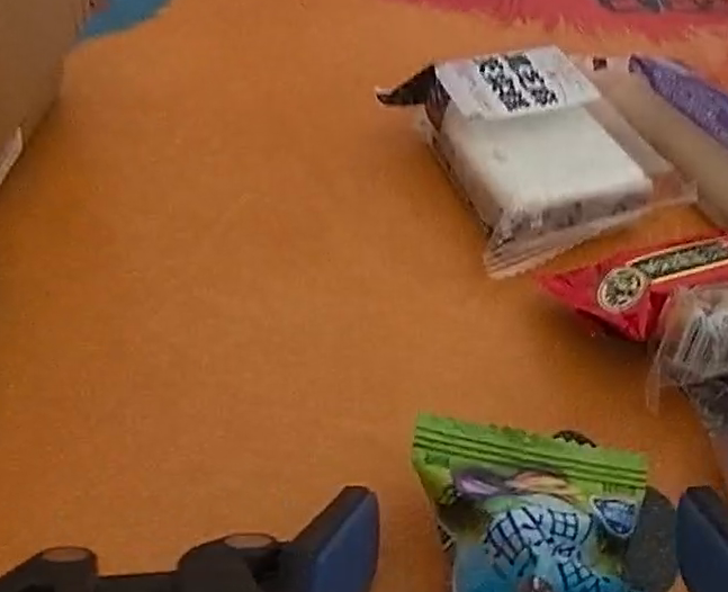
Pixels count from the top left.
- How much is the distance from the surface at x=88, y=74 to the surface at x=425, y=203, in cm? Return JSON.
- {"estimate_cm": 13.6}
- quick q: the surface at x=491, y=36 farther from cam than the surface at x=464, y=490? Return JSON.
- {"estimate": true}
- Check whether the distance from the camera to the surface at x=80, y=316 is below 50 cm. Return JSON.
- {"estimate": true}
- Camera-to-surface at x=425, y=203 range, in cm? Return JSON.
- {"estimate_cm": 24.9}
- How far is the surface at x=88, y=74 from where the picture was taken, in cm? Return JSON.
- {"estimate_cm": 28.7}
